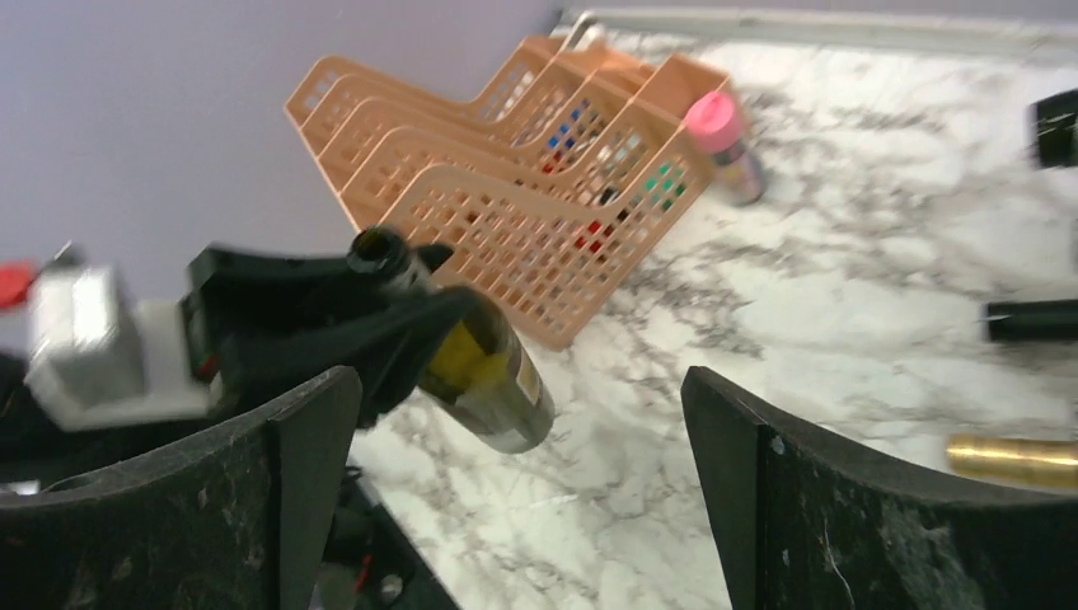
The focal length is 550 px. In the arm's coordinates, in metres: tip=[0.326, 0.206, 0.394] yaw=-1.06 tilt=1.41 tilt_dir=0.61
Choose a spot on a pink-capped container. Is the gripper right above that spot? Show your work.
Pink-capped container: at (712, 120)
Spot straight below the gripper: (796, 532)
Gap right in the picture ≈ 0.025 m (measured parallel to the ground, though from here the point appears left of the landing spot)
Gap up in the picture ≈ 0.310 m
Picture right, in the arm's axes = (cos(yaw), sin(yaw)) = (cos(-1.06), sin(-1.06)) = (0.489, -0.872)
Picture up, in the arm's axes = (-sin(yaw), cos(yaw)) = (0.872, 0.489)
Move = gap right · picture right + gap up · picture up = 0.025 · (0.489, -0.872) + 0.310 · (0.872, 0.489) = (0.283, 0.130) m
New position = tip + move = (0.326, 0.206) + (0.283, 0.130) = (0.609, 0.336) m
Length of the move = √(0.283² + 0.130²) = 0.311 m
Lined up (within 0.02 m)? 0.311 ≥ 0.02, so no
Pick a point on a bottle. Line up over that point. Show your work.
Bottle: at (481, 380)
Spot straight below the gripper: (796, 532)
Gap right in the picture ≈ -0.133 m
Gap up in the picture ≈ 0.078 m
Picture right, in the arm's axes = (cos(yaw), sin(yaw)) = (cos(-1.06), sin(-1.06)) = (0.489, -0.872)
Picture up, in the arm's axes = (-sin(yaw), cos(yaw)) = (0.872, 0.489)
Move = gap right · picture right + gap up · picture up = -0.133 · (0.489, -0.872) + 0.078 · (0.872, 0.489) = (0.003, 0.154) m
New position = tip + move = (0.326, 0.206) + (0.003, 0.154) = (0.329, 0.360) m
Length of the move = √(0.003² + 0.154²) = 0.154 m
Lined up already (within 0.02 m)? 0.154 ≥ 0.02, so no
